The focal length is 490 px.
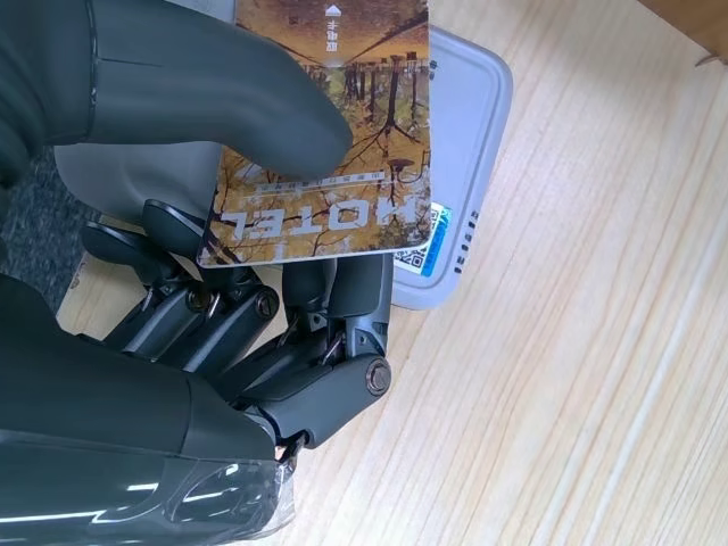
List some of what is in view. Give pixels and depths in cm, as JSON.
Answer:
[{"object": "white card reader", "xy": [469, 137], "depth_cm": 18.7}]

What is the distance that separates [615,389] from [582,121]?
0.381 ft

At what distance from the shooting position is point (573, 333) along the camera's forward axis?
0.693ft

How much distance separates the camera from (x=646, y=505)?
0.741 ft

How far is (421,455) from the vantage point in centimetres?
19.7

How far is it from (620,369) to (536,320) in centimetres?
4.8

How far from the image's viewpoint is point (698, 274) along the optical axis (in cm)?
22.5

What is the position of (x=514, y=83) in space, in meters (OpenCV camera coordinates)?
(0.059, -0.075, 0.197)

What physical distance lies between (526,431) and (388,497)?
64mm

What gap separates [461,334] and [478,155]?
2.77 inches

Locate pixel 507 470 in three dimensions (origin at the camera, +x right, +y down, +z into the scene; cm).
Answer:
(6.0, 8.3, 20.7)

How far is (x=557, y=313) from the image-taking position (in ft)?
0.69

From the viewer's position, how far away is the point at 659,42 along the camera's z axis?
0.21 metres

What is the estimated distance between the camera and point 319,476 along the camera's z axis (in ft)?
0.61

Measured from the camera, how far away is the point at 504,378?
0.670 feet
